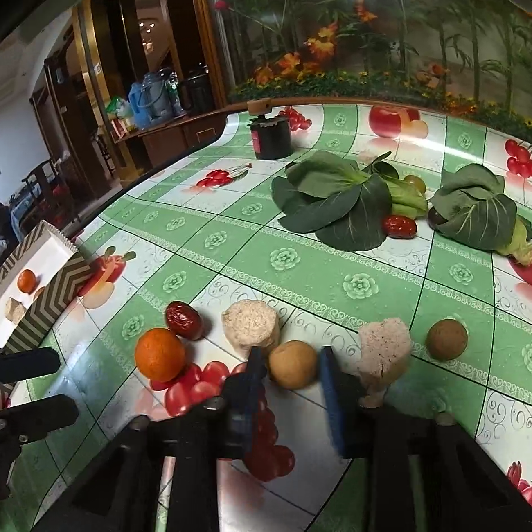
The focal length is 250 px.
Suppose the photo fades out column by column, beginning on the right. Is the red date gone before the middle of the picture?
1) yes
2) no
2
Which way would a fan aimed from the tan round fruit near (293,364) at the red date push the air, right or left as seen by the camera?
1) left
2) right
1
